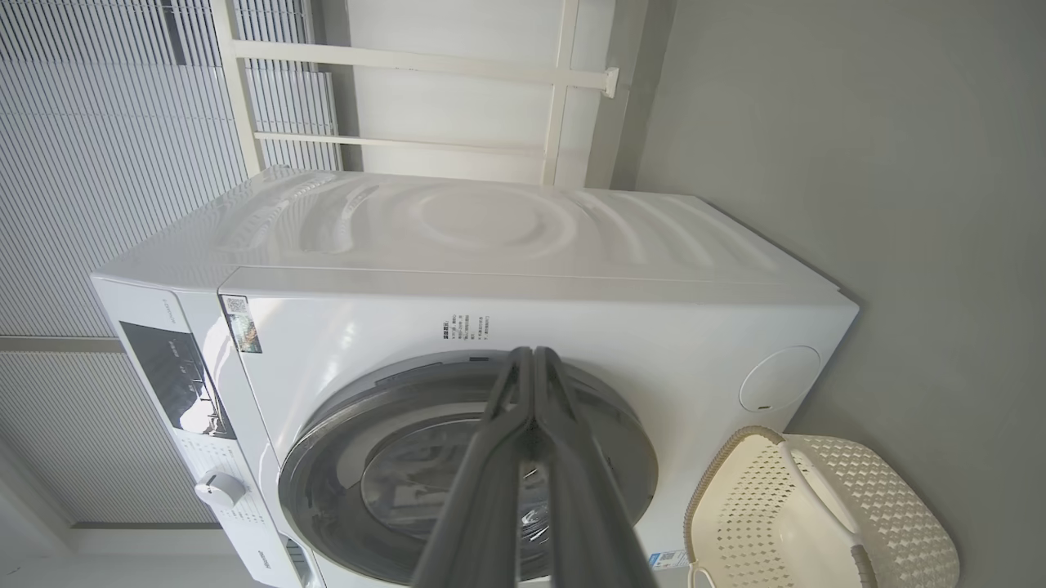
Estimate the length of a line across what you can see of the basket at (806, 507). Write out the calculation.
Physical size ~ 28.1 cm
Edges: (688, 507), (926, 507)
Apparent size = 926 - 688 = 238 px
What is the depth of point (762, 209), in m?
0.655
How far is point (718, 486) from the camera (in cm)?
57.0
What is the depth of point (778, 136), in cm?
62.4
